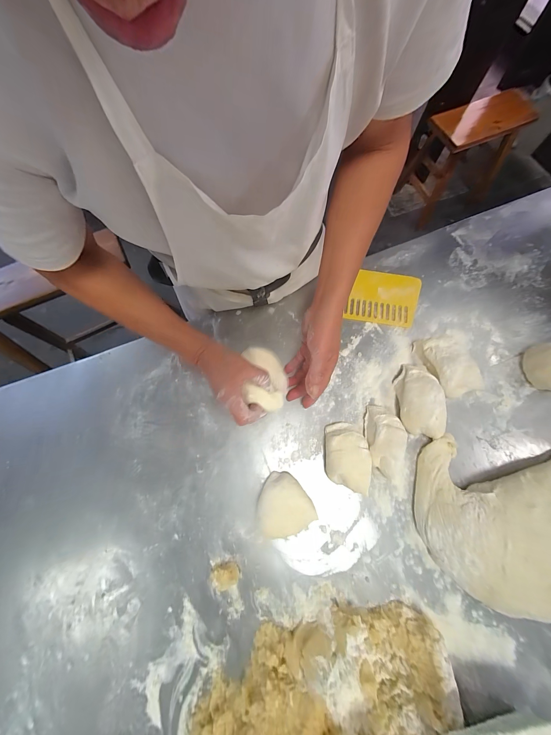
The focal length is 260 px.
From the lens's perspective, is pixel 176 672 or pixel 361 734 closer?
pixel 361 734

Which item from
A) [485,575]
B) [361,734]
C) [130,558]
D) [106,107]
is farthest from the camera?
[130,558]

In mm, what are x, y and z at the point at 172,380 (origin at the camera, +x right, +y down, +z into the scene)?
(-191, 23, 478)

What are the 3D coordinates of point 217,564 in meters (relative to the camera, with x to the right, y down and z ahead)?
(-0.088, 0.297, 0.388)

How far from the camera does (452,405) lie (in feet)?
1.483

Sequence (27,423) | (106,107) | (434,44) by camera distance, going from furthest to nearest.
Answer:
(27,423) > (434,44) > (106,107)

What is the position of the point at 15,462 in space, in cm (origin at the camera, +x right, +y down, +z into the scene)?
(-44.0, 16.1, 43.5)

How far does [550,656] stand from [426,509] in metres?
0.224

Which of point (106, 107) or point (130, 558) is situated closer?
point (106, 107)

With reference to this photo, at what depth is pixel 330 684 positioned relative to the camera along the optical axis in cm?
30.1

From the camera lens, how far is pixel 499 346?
0.491m

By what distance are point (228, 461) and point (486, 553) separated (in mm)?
380

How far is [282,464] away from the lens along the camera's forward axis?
43.1 centimetres

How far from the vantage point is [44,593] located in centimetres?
37.7

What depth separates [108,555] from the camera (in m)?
0.393

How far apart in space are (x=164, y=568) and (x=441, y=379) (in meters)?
0.534

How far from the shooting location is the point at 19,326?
0.923m

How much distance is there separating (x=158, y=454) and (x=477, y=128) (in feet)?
6.918

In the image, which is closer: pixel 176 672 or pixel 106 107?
pixel 106 107

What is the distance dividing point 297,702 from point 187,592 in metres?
0.184

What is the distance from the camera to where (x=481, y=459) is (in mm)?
422

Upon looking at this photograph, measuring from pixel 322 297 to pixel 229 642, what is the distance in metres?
0.502

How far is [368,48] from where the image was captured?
0.567ft
